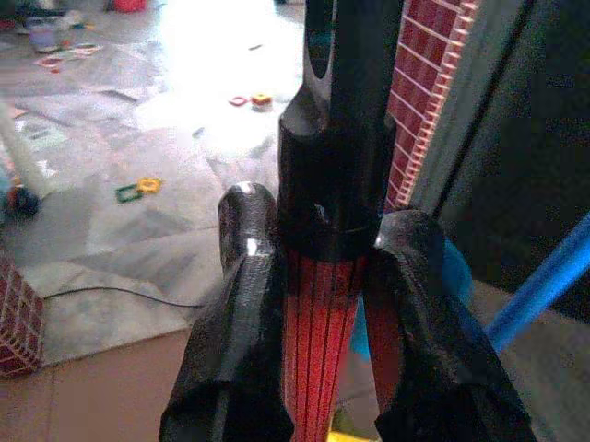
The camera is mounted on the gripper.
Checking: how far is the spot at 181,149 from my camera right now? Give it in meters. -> 1.363
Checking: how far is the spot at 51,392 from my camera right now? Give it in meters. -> 0.763
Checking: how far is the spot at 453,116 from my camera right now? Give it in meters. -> 0.766
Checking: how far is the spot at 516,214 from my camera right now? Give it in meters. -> 0.861
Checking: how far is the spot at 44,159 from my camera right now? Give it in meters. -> 1.278
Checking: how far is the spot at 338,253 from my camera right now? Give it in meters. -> 0.081
